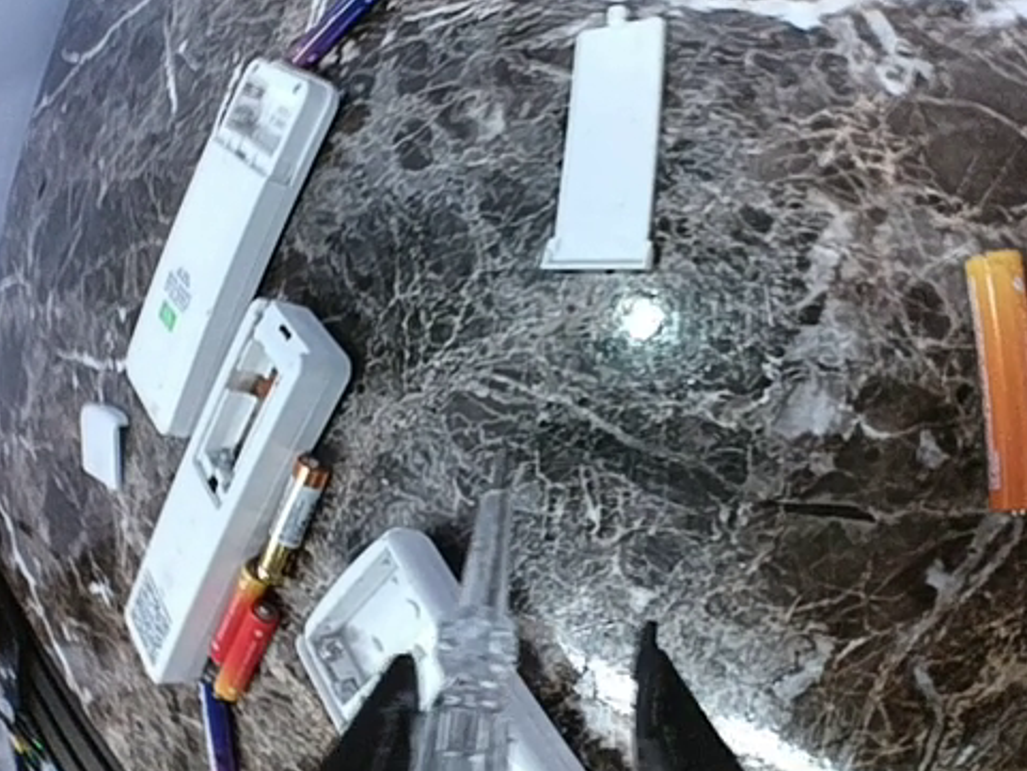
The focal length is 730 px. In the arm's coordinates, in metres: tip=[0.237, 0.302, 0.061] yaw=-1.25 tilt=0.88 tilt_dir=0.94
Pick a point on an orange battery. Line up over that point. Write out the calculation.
Orange battery: pixel (998, 285)
Where the gripper would land: (680, 621)
Gap right in the image ≈ 0.066 m
Gap up in the image ≈ 0.056 m
Image right, in the arm's axes = (cos(yaw), sin(yaw)) = (cos(-1.25), sin(-1.25)) = (0.315, -0.949)
Image up, in the arm's axes = (-sin(yaw), cos(yaw)) = (0.949, 0.315)
Move = gap right × image right + gap up × image up = 0.066 × (0.315, -0.949) + 0.056 × (0.949, 0.315) = (0.074, -0.045) m
Goal = tip + move = (0.237, 0.302) + (0.074, -0.045) = (0.311, 0.257) m
Distance to move = √(0.074² + (-0.045)²) = 0.087 m
Lined up before the move (within 0.02 m)? 0.087 ≥ 0.02, so no
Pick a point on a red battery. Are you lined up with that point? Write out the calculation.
Red battery: pixel (257, 631)
Where the gripper would land: (680, 621)
Gap right in the image ≈ -0.138 m
Gap up in the image ≈ -0.021 m
Image right, in the arm's axes = (cos(yaw), sin(yaw)) = (cos(-1.25), sin(-1.25)) = (0.315, -0.949)
Image up, in the arm's axes = (-sin(yaw), cos(yaw)) = (0.949, 0.315)
Move = gap right × image right + gap up × image up = -0.138 × (0.315, -0.949) + (-0.021) × (0.949, 0.315) = (-0.063, 0.124) m
Goal = tip + move = (0.237, 0.302) + (-0.063, 0.124) = (0.174, 0.426) m
Distance to move = √((-0.063)² + 0.124²) = 0.139 m
Lined up (within 0.02 m)? 0.139 ≥ 0.02, so no
